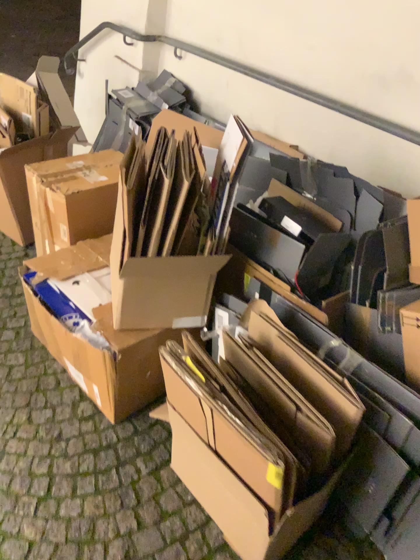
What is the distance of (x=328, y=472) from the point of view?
1130mm

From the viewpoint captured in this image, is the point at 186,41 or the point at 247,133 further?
the point at 186,41

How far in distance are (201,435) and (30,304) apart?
33.7 inches

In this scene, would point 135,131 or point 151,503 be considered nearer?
point 151,503

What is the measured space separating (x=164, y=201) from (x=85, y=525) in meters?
0.90

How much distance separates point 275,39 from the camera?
192cm

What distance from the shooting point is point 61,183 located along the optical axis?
1.78m

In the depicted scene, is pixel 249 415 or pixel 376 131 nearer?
pixel 249 415

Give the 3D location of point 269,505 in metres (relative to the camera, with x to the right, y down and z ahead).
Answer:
(0.13, 0.50, 1.01)

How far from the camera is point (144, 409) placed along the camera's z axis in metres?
1.60

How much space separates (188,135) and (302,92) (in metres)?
0.65

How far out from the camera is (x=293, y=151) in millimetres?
1921

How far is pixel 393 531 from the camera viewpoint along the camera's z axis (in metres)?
1.21

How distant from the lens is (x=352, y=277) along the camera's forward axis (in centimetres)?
144

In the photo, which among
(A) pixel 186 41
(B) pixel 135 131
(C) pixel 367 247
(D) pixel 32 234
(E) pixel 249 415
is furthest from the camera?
(A) pixel 186 41

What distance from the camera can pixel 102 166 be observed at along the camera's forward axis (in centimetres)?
168

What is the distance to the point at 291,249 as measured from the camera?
1372 millimetres

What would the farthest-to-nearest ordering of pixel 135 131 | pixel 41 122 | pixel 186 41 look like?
pixel 186 41 > pixel 41 122 > pixel 135 131

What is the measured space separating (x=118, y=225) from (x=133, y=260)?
193 millimetres

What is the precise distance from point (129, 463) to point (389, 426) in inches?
30.5

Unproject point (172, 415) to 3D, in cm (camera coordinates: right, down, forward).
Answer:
(-10, 38, 124)

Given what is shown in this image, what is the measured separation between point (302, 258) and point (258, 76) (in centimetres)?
105

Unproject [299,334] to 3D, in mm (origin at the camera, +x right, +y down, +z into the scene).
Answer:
(248, 166, 1276)
